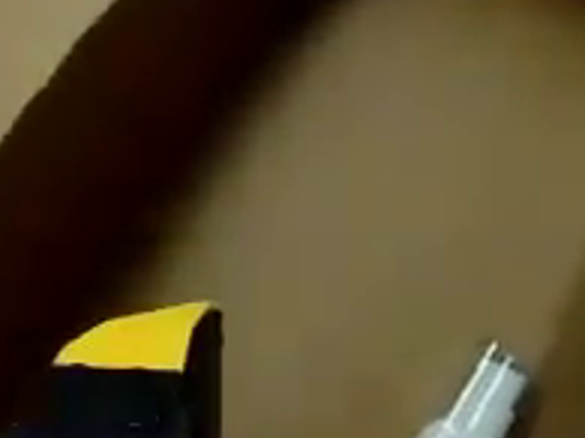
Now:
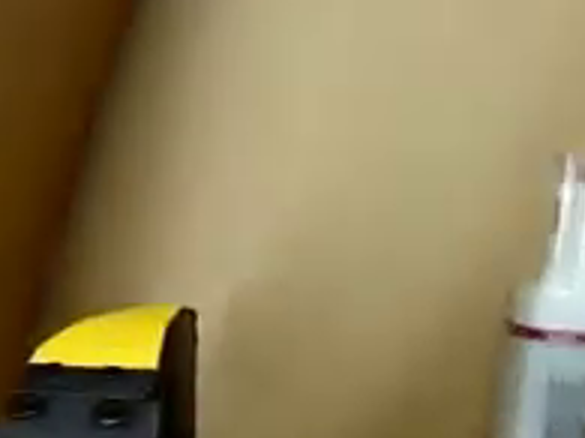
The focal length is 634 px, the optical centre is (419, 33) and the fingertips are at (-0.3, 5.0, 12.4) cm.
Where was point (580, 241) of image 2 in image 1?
[481, 402]
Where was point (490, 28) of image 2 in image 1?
[456, 237]
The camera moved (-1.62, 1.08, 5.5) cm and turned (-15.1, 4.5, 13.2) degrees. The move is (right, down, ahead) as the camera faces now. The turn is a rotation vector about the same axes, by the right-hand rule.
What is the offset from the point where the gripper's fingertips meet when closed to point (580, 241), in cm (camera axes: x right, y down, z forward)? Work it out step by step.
In image 1: (481, 402)
Lens distortion: too large to triangulate
Depth by eye ≈ 13.0 cm
Right of the camera ≈ 3.5 cm
Down from the camera ≈ 4.5 cm
From the fingertips = (right, down, depth) − fingertips = (3.5, 4.5, 13.0) − (-0.3, 5.0, 12.4) = (3.8, -0.5, 0.6) cm
Between the fingers? maybe
